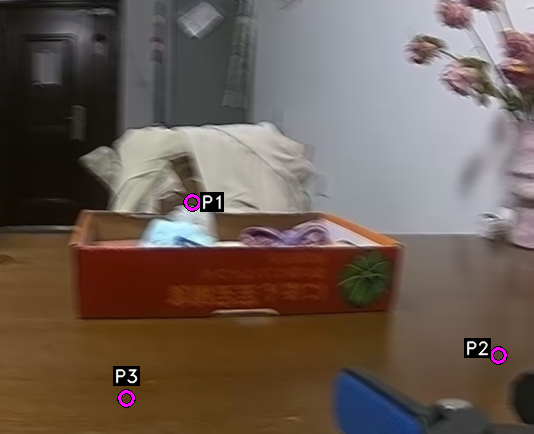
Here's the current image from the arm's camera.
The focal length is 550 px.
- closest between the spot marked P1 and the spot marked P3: the spot marked P3
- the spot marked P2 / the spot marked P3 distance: 0.3 metres
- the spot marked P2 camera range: 0.5 metres
